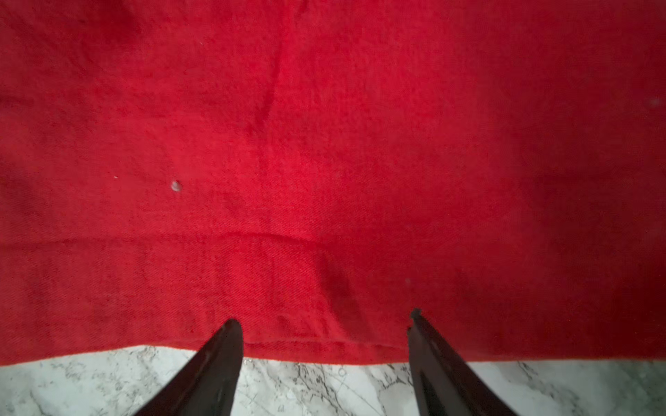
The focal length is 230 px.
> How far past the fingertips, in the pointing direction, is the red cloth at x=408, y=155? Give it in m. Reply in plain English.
Looking down the gripper's axis, the fingertips are behind the red cloth at x=408, y=155 by 0.061m.
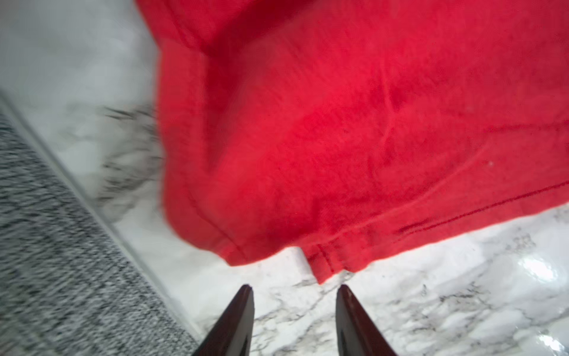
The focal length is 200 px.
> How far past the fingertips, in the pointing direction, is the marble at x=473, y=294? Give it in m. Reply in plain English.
Looking down the gripper's axis, the fingertips are behind the marble at x=473, y=294 by 0.039m.
